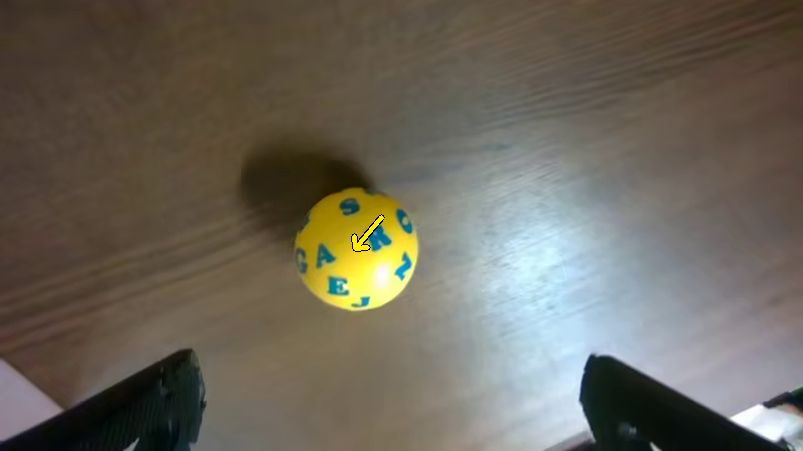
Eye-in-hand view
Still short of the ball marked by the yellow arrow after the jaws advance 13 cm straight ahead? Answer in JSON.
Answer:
{"estimate": false}
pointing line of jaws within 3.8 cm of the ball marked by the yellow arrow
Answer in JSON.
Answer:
{"estimate": true}
